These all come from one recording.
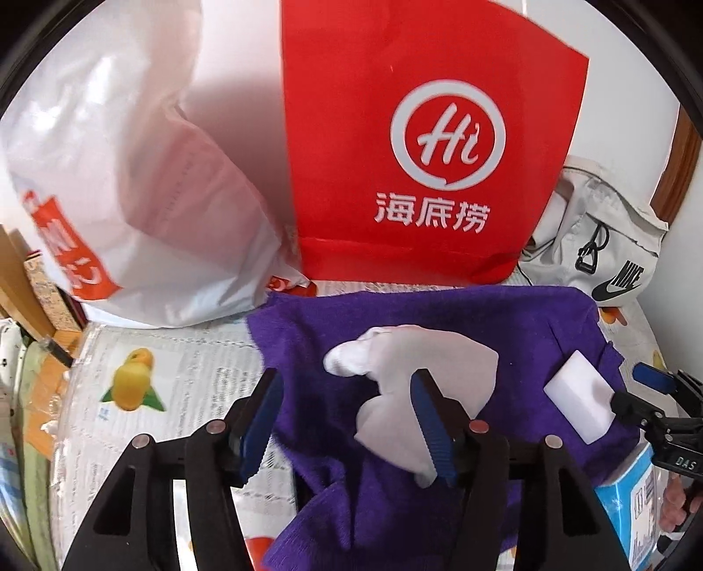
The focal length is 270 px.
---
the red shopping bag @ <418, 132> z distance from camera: 148 mm
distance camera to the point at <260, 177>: 256 mm
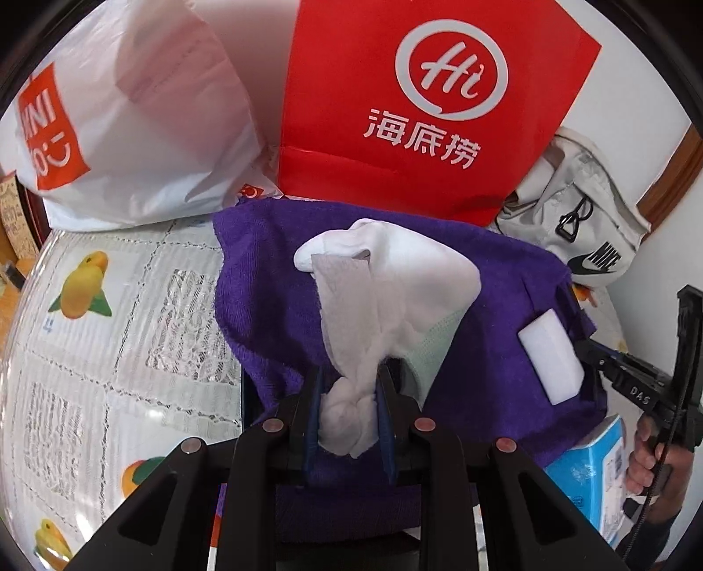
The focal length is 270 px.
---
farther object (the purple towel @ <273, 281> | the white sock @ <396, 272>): the purple towel
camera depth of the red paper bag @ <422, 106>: 152 mm
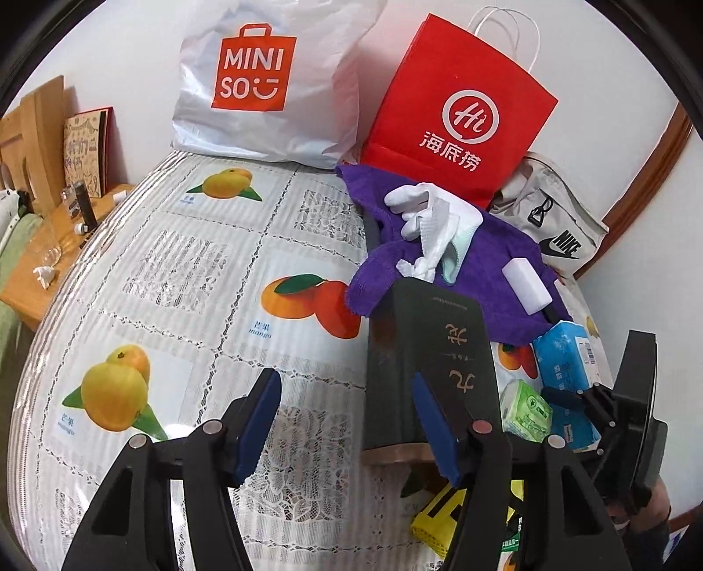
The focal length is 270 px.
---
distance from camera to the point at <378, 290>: 203 mm
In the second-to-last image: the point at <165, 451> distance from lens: 116 mm
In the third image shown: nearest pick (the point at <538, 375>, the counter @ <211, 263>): the counter @ <211, 263>
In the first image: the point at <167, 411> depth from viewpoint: 175 mm
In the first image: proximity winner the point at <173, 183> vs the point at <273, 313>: the point at <173, 183>
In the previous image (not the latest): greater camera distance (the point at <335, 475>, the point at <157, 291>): the point at <157, 291>
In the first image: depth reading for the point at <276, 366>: 176 mm
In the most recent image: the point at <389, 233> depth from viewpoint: 245 mm
